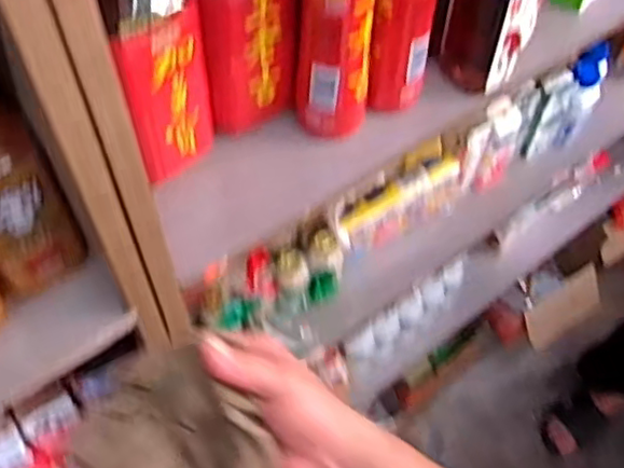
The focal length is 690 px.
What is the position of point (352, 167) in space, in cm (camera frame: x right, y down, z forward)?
(4.1, -6.5, 66.6)

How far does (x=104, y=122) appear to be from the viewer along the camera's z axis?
0.363 meters

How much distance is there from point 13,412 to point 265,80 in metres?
0.395

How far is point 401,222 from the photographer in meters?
0.899

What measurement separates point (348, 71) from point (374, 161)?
0.141 meters

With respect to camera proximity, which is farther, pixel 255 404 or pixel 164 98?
pixel 164 98

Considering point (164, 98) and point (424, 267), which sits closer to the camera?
point (164, 98)

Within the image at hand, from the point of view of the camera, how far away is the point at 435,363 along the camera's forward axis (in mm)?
1444

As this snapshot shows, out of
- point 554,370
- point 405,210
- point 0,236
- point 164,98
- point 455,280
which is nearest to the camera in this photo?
point 0,236

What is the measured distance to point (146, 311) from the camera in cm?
51.1

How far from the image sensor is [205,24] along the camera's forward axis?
500 mm

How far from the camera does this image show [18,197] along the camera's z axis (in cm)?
43.7

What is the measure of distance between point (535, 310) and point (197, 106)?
1109 millimetres

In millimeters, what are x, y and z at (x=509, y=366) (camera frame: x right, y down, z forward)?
(411, 273, 1428)

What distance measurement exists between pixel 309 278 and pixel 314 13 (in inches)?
14.86

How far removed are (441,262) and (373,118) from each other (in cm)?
46.1

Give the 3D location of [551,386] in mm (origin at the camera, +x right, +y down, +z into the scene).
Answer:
(494, 313, 1412)

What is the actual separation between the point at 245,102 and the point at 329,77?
0.075m

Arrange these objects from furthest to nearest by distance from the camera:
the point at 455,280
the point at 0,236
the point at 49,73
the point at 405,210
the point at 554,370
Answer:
the point at 554,370 → the point at 455,280 → the point at 405,210 → the point at 0,236 → the point at 49,73

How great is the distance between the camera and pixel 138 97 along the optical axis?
0.482m

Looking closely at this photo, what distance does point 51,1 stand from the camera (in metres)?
0.299

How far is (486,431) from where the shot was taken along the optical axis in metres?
1.446

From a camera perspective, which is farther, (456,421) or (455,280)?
(456,421)
